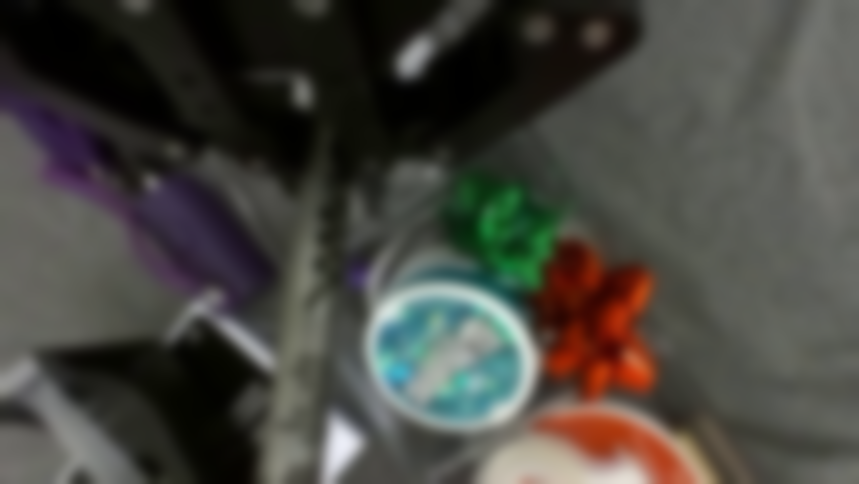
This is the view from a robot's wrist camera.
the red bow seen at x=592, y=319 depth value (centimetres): 19.8
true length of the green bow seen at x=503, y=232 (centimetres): 5.6
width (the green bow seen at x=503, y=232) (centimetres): 4.0
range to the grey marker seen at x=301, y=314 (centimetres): 12.0
